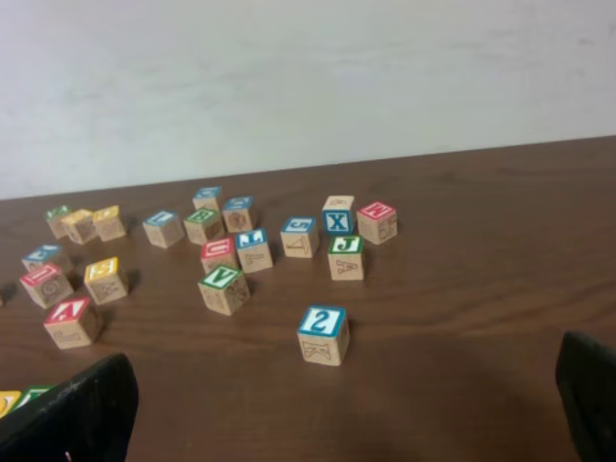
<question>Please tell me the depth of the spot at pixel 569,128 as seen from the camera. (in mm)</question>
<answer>554 mm</answer>
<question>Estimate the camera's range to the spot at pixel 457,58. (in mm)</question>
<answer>523 mm</answer>
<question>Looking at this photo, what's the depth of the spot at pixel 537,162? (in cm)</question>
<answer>52.0 cm</answer>
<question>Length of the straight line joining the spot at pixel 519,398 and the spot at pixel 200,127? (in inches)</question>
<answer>20.7 in</answer>
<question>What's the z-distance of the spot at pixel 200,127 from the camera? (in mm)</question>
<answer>612 mm</answer>
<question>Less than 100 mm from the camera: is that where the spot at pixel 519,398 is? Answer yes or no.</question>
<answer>no</answer>
